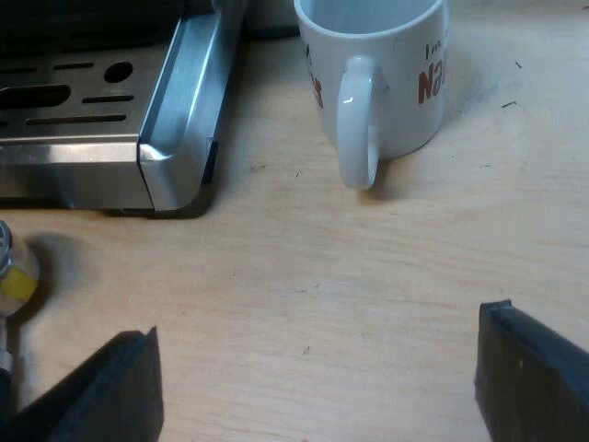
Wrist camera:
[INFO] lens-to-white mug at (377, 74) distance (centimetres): 28.9
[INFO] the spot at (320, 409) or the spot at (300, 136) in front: spot at (320, 409)
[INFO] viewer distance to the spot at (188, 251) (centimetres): 34.2
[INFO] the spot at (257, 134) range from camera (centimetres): 38.6
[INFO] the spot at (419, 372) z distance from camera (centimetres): 27.8
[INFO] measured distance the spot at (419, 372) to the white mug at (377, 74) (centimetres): 15.2
